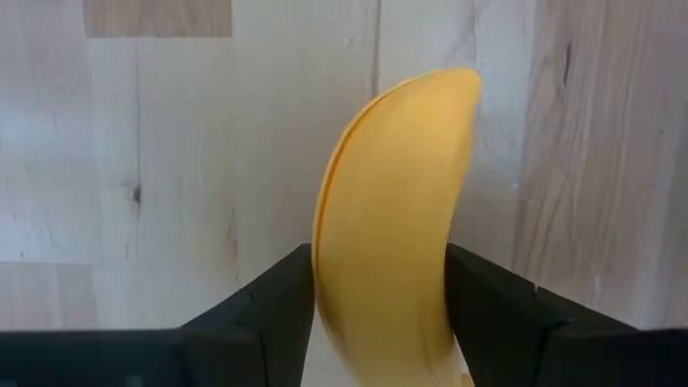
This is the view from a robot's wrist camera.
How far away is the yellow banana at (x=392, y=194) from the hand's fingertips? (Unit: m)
~0.030 m

